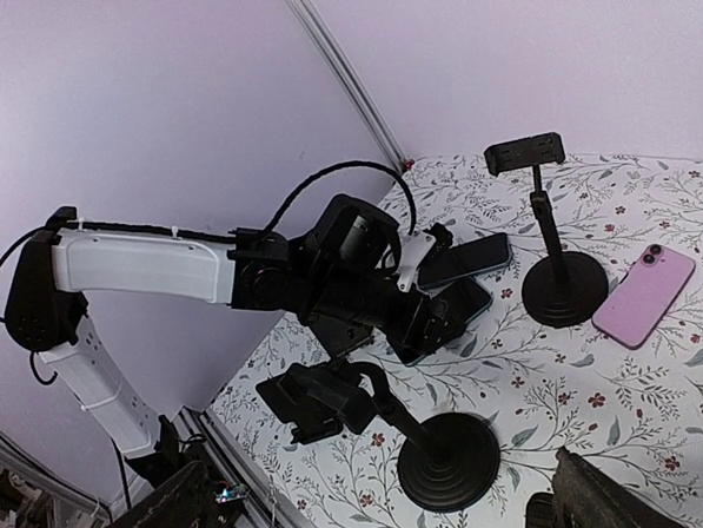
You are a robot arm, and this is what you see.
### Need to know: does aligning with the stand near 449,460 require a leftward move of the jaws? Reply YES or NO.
NO

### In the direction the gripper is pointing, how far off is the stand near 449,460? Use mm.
204

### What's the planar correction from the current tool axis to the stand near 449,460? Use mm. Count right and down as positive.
(73, 243)

